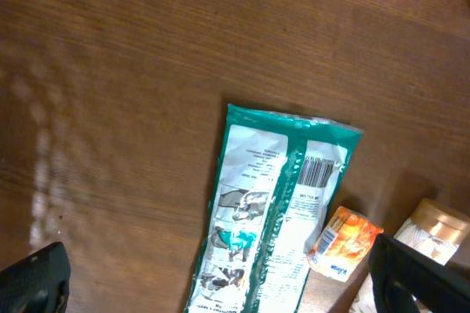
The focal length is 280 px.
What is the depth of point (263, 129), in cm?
27.6
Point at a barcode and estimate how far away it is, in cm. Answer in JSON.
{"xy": [318, 168], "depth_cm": 29.0}
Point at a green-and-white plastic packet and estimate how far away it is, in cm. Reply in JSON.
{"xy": [286, 152], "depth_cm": 28.1}
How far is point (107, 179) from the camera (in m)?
0.30
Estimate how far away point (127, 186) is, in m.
0.30
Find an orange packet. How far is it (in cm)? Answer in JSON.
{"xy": [340, 248], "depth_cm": 29.9}
